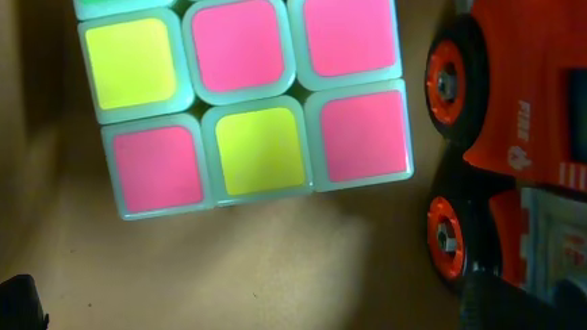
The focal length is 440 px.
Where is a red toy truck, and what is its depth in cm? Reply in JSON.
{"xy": [579, 141], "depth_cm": 9.3}
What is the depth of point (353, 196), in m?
0.141
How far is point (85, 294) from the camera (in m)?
0.148
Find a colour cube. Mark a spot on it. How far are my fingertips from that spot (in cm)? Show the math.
Where the fingertips would meet: pixel (251, 297), depth: about 9.5 cm
Colour cube: pixel (242, 53), depth: about 8.3 cm
Ahead = object depth - fingertip depth = 8.3 - 9.5 = -1.2 cm
Right of the fingertips: about -0.2 cm
Down from the fingertips: about -5.0 cm
Straight-line distance = sqrt(ahead^2 + right^2 + down^2) = sqrt((-1.2)^2 + (-0.2)^2 + (-5.0)^2) = 5.1 cm
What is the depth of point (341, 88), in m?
0.084
